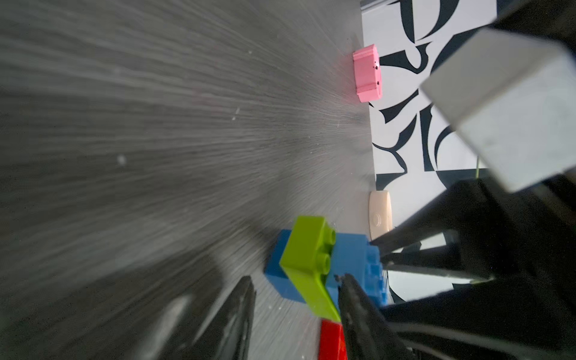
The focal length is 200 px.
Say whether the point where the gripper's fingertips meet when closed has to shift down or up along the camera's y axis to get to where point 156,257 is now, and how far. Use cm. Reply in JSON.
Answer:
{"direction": "up", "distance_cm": 2.2}

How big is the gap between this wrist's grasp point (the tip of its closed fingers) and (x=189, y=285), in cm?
4.5

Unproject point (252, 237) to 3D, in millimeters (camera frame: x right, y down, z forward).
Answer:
(-24, 35, 117)

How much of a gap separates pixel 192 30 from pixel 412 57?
0.657 metres

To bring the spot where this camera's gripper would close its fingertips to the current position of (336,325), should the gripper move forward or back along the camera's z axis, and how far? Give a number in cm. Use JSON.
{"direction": "forward", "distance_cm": 9.6}

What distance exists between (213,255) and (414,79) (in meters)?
0.672

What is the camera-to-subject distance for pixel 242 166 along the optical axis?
0.370 ft

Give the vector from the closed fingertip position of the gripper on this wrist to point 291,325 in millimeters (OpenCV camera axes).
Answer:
(-2, 55, 53)

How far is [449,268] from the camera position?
0.394ft

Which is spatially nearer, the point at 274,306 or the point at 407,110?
the point at 274,306

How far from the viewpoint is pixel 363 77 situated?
1.353 ft

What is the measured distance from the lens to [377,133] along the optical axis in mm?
629

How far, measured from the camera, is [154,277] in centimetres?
7.1

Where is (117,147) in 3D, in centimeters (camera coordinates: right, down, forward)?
(-5.6, -0.8, 6.4)

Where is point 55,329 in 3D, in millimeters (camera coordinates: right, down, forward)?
(-60, 37, 51)

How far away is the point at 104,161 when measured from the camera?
61mm

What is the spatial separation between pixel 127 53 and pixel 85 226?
53 mm

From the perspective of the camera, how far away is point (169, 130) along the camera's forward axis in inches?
3.08

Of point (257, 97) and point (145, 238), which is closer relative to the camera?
point (145, 238)

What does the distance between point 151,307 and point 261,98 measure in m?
0.113

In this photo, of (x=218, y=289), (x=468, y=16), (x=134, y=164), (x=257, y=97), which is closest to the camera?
(x=134, y=164)

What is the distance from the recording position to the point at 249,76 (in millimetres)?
122

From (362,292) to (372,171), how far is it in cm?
52.4

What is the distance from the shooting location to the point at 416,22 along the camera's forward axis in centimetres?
55.2

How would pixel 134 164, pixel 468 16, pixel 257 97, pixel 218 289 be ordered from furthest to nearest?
pixel 468 16 → pixel 257 97 → pixel 218 289 → pixel 134 164

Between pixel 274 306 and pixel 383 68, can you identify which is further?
pixel 383 68
